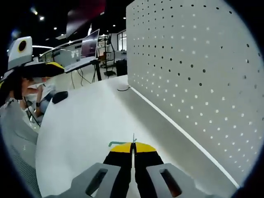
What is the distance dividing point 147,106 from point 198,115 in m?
0.16

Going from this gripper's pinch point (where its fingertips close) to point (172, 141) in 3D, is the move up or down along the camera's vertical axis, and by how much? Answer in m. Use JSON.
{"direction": "down", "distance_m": 0.035}

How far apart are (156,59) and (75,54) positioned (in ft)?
20.18

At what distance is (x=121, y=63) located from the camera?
2.33 meters

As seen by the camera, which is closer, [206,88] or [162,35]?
[206,88]

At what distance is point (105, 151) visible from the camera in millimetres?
155

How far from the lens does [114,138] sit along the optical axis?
0.602 ft

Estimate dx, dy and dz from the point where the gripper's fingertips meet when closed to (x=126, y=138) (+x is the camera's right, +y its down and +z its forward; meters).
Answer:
(-0.027, 0.026, 0.057)

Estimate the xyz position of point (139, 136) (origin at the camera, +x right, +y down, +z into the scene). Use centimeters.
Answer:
(1.3, 7.9, 18.7)

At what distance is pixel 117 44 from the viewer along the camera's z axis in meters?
5.14

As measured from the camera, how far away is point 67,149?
0.465 ft

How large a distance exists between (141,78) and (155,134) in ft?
0.61

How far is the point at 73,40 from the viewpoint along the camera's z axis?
384.9 centimetres

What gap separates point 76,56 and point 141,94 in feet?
19.92

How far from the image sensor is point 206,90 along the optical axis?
0.11 meters

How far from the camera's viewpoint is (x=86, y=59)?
59.3cm

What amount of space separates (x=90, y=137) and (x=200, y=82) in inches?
10.23

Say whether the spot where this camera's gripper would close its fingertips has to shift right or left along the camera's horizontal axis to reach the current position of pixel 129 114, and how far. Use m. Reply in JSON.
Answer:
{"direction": "left", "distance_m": 0.022}

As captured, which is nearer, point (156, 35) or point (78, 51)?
point (156, 35)

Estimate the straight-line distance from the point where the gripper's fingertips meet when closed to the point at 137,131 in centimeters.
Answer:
7.5

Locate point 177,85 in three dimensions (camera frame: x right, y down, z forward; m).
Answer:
(0.095, -0.035, 0.170)

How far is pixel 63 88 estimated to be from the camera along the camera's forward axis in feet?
7.51

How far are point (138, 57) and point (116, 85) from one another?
0.19 meters

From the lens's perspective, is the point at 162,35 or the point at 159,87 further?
the point at 159,87

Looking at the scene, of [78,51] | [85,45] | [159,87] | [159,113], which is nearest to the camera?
[159,87]

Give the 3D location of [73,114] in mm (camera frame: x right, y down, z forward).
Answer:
(-204, 42, 244)

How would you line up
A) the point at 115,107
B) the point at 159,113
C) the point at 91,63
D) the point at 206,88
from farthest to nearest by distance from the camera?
1. the point at 91,63
2. the point at 115,107
3. the point at 159,113
4. the point at 206,88
